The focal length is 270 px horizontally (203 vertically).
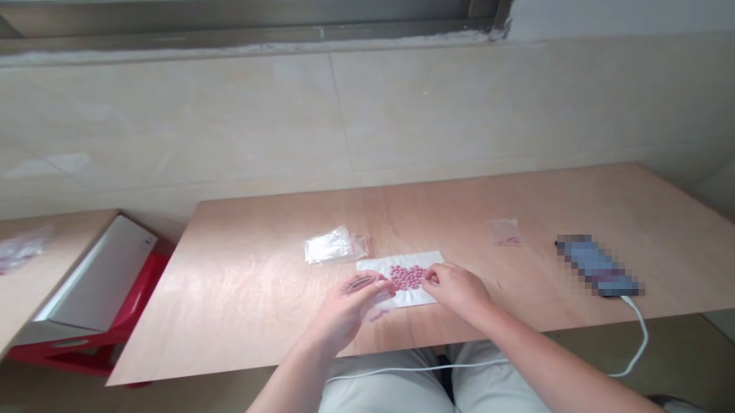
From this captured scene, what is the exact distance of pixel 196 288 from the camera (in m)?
0.523

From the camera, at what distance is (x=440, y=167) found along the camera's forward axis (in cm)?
69.2

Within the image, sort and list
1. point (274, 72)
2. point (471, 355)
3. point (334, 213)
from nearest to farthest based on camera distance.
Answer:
point (471, 355) → point (274, 72) → point (334, 213)

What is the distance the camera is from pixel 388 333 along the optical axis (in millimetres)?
403

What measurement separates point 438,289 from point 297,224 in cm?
38.1

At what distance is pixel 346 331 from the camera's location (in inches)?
12.84

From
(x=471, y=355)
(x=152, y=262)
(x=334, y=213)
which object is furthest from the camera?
(x=152, y=262)

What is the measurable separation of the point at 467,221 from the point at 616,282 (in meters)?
0.300

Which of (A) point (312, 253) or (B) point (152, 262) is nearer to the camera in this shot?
(A) point (312, 253)

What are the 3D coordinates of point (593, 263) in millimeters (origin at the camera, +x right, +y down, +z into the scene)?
(452, 148, 494)

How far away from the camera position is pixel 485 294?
36.7 centimetres

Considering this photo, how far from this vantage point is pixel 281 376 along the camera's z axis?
27.9 centimetres

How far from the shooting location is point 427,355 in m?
0.480

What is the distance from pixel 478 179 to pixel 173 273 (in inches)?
29.94

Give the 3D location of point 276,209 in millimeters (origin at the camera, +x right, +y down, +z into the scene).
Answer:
(-221, 12, 702)

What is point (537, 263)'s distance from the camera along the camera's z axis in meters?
0.491

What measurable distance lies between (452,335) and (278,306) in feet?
0.993

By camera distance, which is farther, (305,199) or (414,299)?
(305,199)

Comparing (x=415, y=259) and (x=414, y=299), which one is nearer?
(x=414, y=299)

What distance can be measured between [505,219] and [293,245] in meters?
0.476

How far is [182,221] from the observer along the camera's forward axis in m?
0.814

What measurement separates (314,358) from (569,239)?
534 mm

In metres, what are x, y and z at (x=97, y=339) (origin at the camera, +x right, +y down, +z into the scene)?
(-0.827, 0.543, 0.851)
